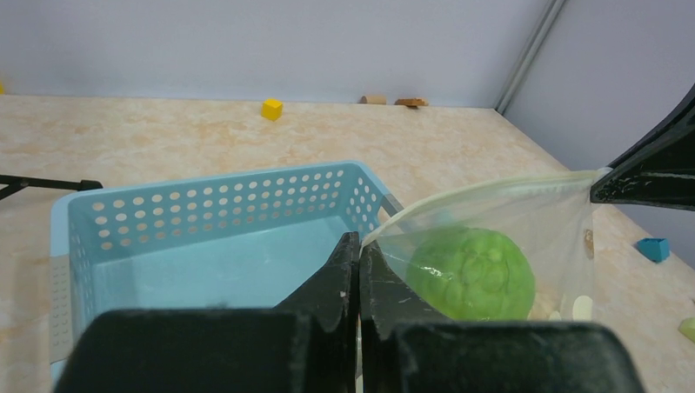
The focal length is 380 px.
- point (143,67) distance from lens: 59.1 cm
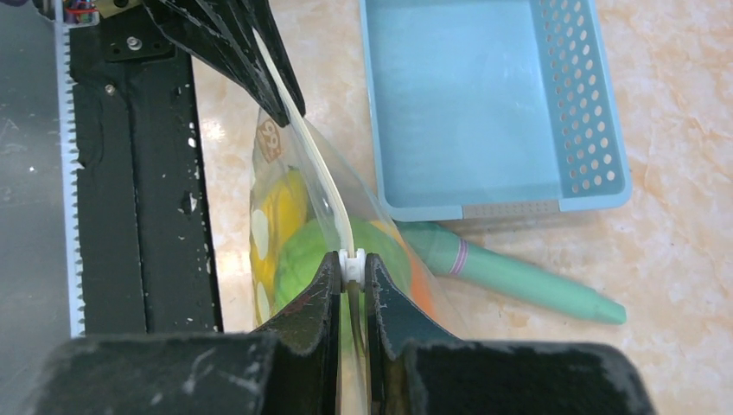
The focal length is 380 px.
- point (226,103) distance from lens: 38.6 cm
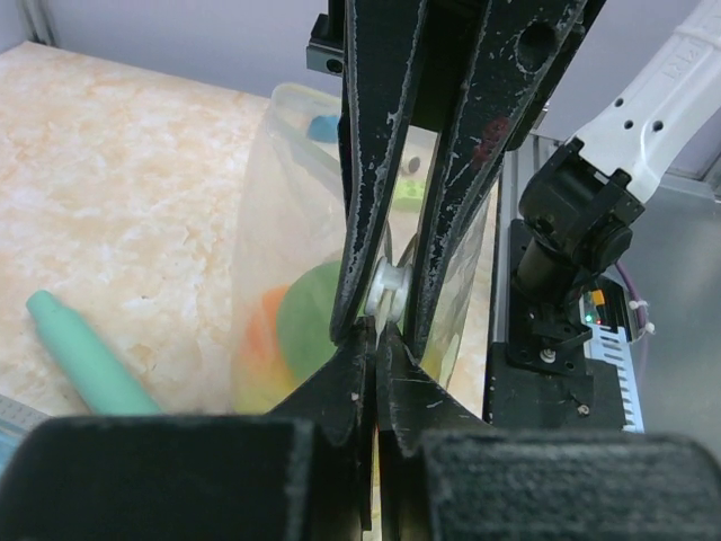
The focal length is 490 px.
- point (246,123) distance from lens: 63.9 cm
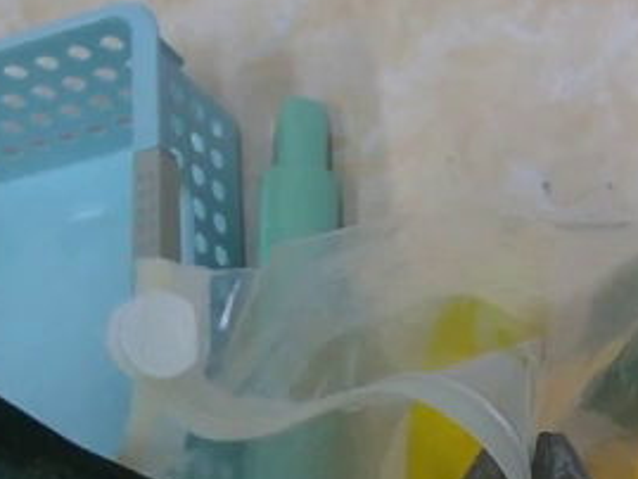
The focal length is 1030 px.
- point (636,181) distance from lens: 38.3 cm
